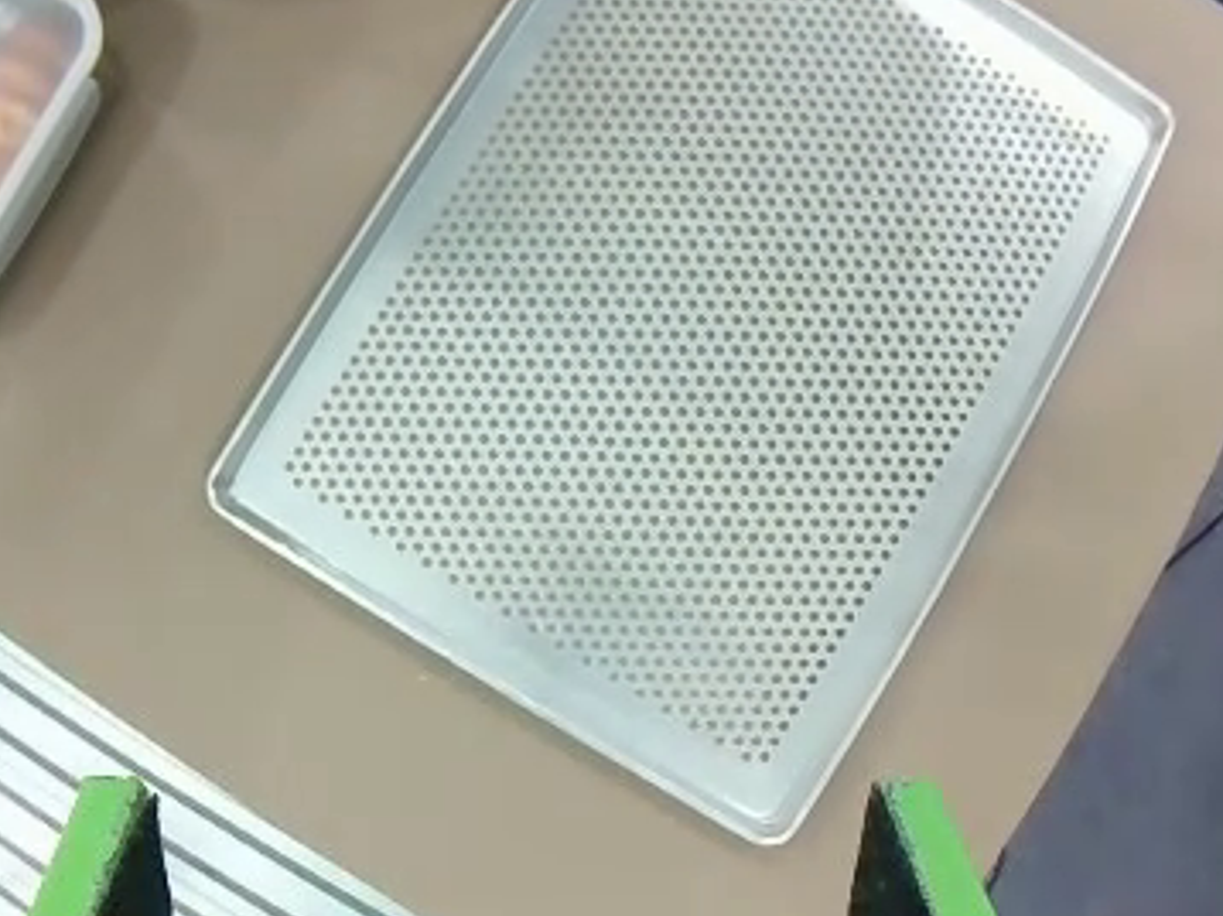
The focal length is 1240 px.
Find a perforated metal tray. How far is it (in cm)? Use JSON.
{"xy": [654, 398], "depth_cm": 55.1}
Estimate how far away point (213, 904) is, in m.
0.69
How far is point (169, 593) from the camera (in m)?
0.56
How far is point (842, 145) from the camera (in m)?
0.55
